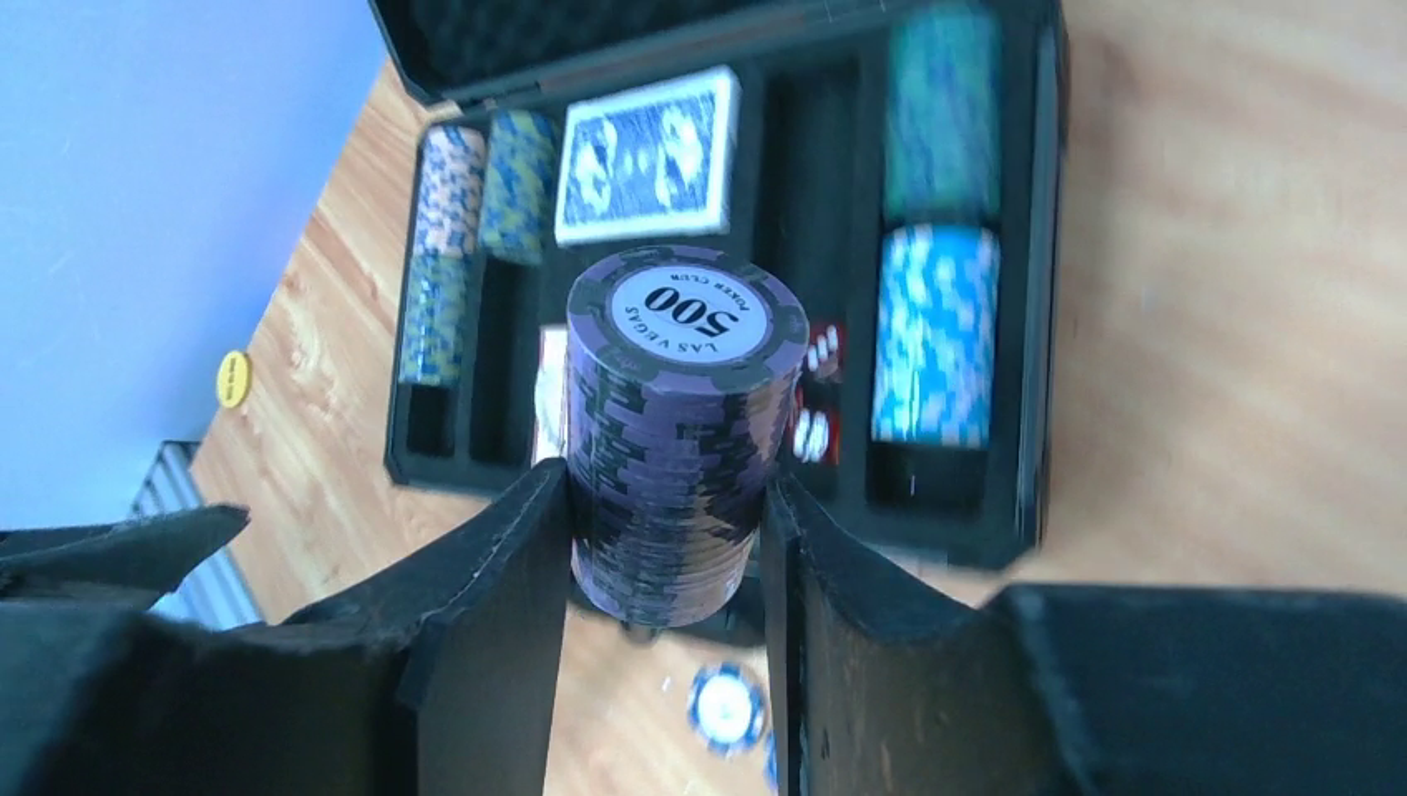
Check whether the width of the light blue roll at [934, 332] is under 20 mm.
Answer:
no
Does the purple chip roll at [672, 431] measure less than 17 mm from side to side?
Answer:
no
Need to know how long the light blue roll at [934, 332] is before moving on. (Unit: mm) Digits only.
Answer:
73
Which is at a greater distance from the camera, the purple chip roll at [672, 431] or the light blue roll at [934, 332]?
Answer:
light blue roll
What's the 3D distance the purple chip roll at [672, 431] to the light blue roll at [934, 332]? (Unit: mm) Digits only.
Answer:
152
